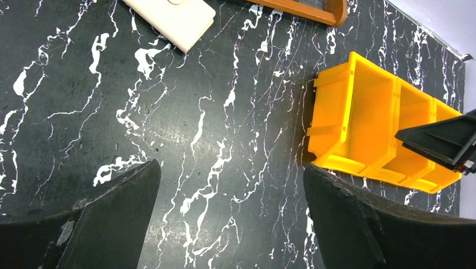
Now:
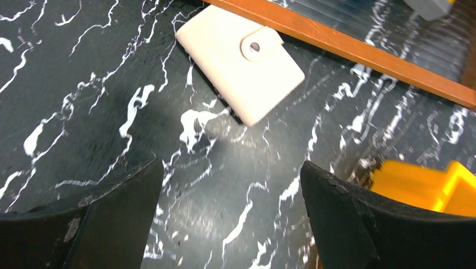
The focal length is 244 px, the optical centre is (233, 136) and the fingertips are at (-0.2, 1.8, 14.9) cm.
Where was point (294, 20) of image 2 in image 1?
out of view
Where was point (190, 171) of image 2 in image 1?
[152, 93]
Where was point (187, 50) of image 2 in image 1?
[127, 3]
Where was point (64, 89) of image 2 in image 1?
[37, 42]
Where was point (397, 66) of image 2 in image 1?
[277, 0]
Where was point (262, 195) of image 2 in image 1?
[210, 105]
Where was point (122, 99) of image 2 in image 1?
[85, 45]
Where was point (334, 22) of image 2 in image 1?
out of view
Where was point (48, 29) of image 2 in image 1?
out of view
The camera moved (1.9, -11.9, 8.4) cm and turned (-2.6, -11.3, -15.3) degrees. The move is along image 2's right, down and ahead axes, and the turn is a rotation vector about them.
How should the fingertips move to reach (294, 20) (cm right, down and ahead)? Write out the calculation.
In image 1: out of view, so can't triangulate
Depth by eye ≈ 22.4 cm
Right of the camera ≈ 5.7 cm
Down from the camera ≈ -10.8 cm
From the fingertips = (right, down, depth) − fingertips = (5.7, -10.8, 22.4) − (-0.2, 1.8, 14.9) = (5.9, -12.6, 7.5) cm
Between the fingers? no
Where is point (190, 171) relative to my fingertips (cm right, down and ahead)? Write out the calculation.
In image 1: (152, 93)
Lens distortion: small
Corrected for the turn = (152, 93) rotated by (2.6, 11.3, 15.3) degrees = (217, 70)
Parallax in y = 70 − 171 = -101 px
Pixels from centre = 70 − 136 = -66 px
Depth = (focal length × move down − pixels from centre × move ahead) / parallax = (244 × (-11.9) − (-66) × 8.4) / (-101) = (-2903.6 − (-554.4)) / (-101) = -2349.2 / (-101) = 23.3 cm
Right of the camera = (x − centre x) × depth / focal length = (190 − 233) × 23.3 / 244 = -4.1 cm
Down from the camera = (y − centre y) × depth / focal length = (171 − 136) × 23.3 / 244 = 3.3 cm
From the fingertips = (right, down, depth) − fingertips = (-4.1, 3.3, 23.3) − (-0.2, 1.8, 14.9) = (-3.9, 1.5, 8.4) cm
Between the fingers? no
